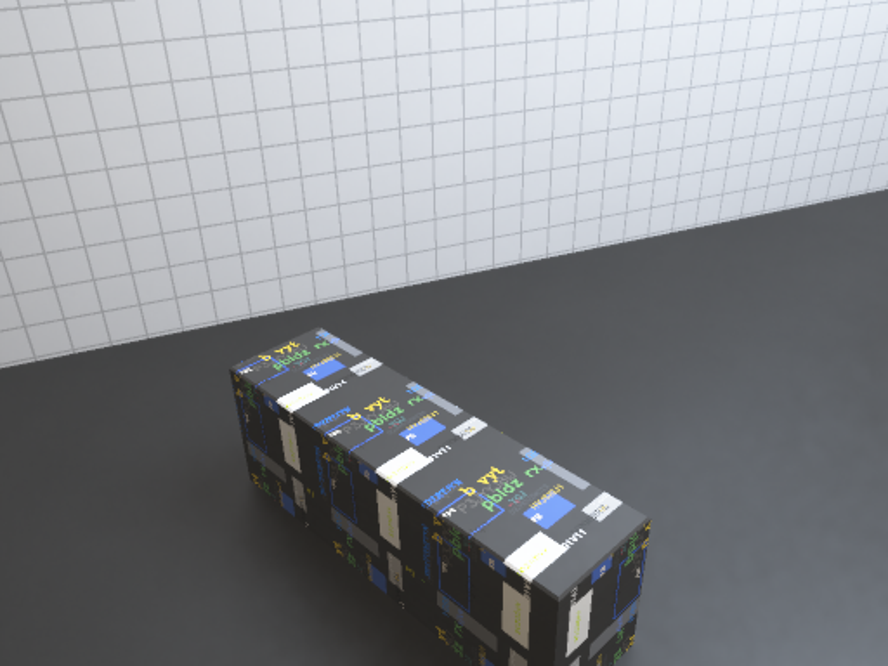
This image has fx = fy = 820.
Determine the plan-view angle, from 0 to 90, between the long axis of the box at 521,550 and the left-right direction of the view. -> 46°
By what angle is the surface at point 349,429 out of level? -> 0°
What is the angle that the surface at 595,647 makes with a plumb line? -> 0°
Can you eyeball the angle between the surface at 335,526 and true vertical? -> 0°
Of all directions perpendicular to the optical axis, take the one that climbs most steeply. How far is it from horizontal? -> 59°
